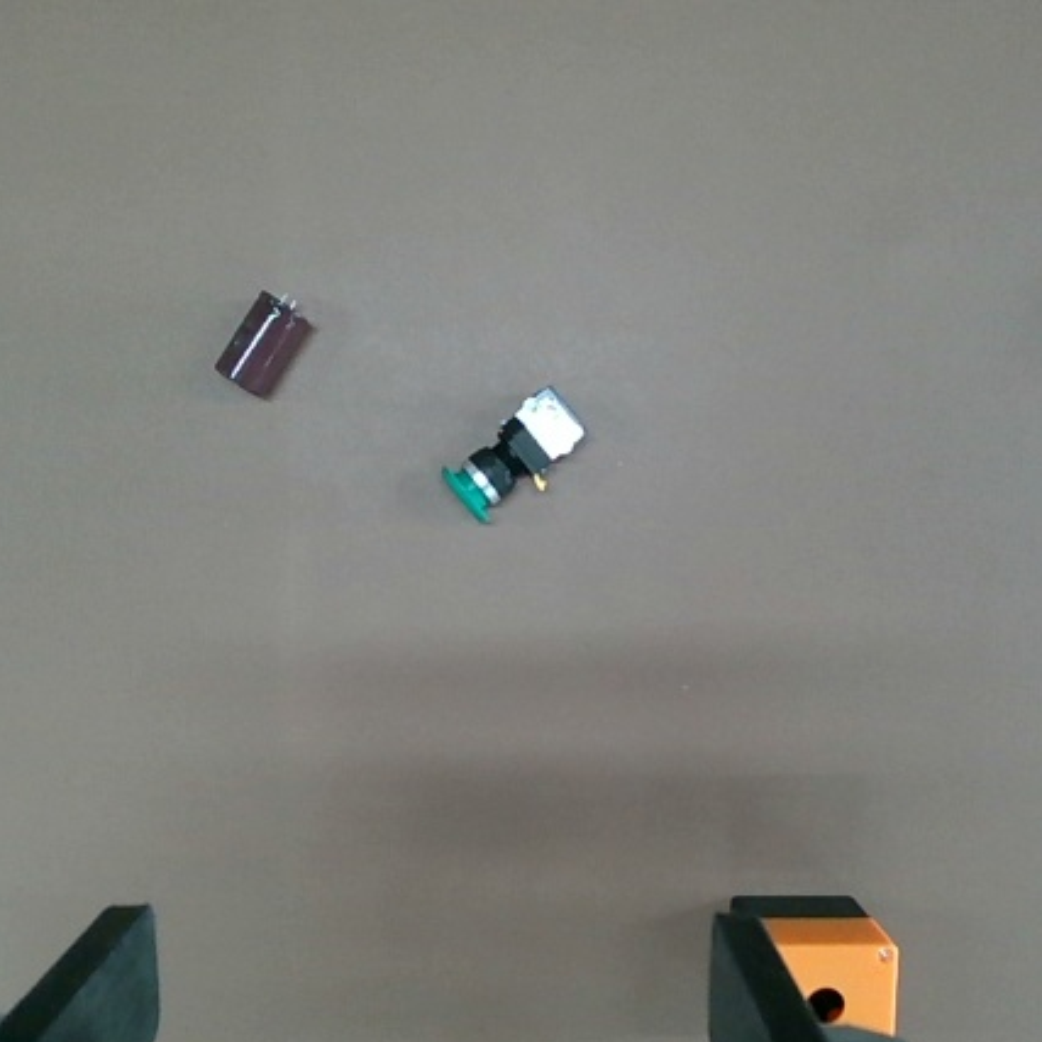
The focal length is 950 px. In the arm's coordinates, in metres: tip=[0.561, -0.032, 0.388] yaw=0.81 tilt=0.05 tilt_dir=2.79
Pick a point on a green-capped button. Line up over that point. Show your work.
Green-capped button: pixel (513, 457)
Spot straight below the gripper: (491, 642)
Error right in the image ≈ 0.014 m
Error up in the image ≈ 0.106 m
Image right, in the arm's axes = (cos(yaw), sin(yaw)) = (cos(0.81), sin(0.81)) = (0.689, 0.724)
Image up, in the arm's axes = (-sin(yaw), cos(yaw)) = (-0.724, 0.689)
Move = error right · image right + error up · image up = 0.014 · (0.689, 0.724) + 0.106 · (-0.724, 0.689) = (-0.067, 0.083) m
New position = tip + move = (0.561, -0.032) + (-0.067, 0.083) = (0.494, 0.051) m
Length of the move = √((-0.067)² + 0.083²) = 0.107 m
Lined up to begin with (within 0.02 m)? 0.107 ≥ 0.02, so no
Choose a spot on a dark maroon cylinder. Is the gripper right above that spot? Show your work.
Dark maroon cylinder: pixel (262, 345)
Spot straight below the gripper: (491, 642)
Error right in the image ≈ -0.124 m
Error up in the image ≈ 0.169 m
Image right, in the arm's axes = (cos(yaw), sin(yaw)) = (cos(0.81), sin(0.81)) = (0.689, 0.724)
Image up, in the arm's axes = (-sin(yaw), cos(yaw)) = (-0.724, 0.689)
Move = error right · image right + error up · image up = -0.124 · (0.689, 0.724) + 0.169 · (-0.724, 0.689) = (-0.208, 0.027) m
New position = tip + move = (0.561, -0.032) + (-0.208, 0.027) = (0.353, -0.005) m
Length of the move = √((-0.208)² + 0.027²) = 0.210 m
Lined up (within 0.02 m)? 0.210 ≥ 0.02, so no
